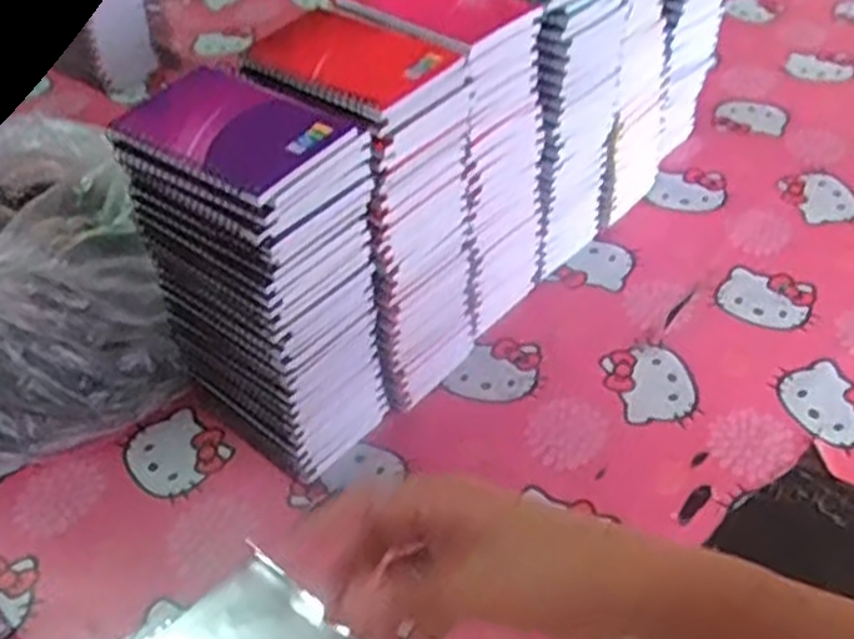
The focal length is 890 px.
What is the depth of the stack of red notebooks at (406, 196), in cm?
66.9
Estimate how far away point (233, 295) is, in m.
0.57
